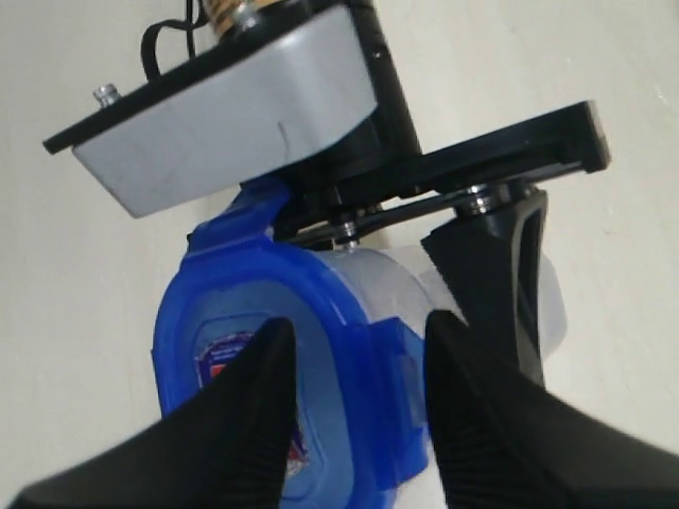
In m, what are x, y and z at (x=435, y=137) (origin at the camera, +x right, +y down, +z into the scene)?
(0.051, -0.050, 0.276)

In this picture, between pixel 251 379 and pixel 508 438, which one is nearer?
pixel 508 438

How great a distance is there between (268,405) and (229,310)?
0.051 metres

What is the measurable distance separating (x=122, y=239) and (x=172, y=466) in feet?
0.793

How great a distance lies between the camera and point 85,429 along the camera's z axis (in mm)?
269

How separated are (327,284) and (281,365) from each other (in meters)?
0.029

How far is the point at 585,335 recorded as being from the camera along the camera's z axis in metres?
0.257

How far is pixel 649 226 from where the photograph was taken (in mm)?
262

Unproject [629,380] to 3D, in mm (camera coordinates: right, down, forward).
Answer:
(139, 71, 252)

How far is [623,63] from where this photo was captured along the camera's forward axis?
0.904ft

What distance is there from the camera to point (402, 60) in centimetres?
28.4

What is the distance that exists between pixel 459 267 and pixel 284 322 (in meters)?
0.050

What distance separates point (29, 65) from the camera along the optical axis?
30.0 cm

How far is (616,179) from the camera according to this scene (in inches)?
10.50

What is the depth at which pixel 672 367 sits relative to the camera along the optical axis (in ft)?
0.826

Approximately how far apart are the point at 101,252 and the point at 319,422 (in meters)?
0.204

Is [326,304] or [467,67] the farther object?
[467,67]

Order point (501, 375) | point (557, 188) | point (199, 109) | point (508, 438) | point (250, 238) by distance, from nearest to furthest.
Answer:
1. point (508, 438)
2. point (501, 375)
3. point (199, 109)
4. point (250, 238)
5. point (557, 188)

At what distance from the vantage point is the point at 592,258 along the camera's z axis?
0.262m

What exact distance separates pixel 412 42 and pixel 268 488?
0.830 ft

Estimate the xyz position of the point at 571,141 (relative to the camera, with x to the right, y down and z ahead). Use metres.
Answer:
(0.053, -0.021, 0.119)

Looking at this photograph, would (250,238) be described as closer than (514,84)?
Yes

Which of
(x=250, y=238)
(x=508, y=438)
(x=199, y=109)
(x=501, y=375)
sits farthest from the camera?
(x=250, y=238)
